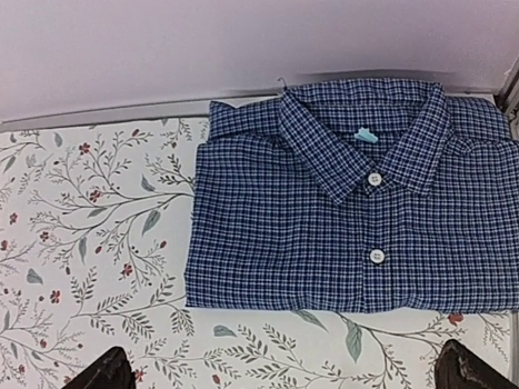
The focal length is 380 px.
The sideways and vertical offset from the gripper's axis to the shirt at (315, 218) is 33 mm to the right and 97 mm down.
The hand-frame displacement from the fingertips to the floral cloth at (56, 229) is 278 mm to the left, 151 mm down and 285 mm forward.
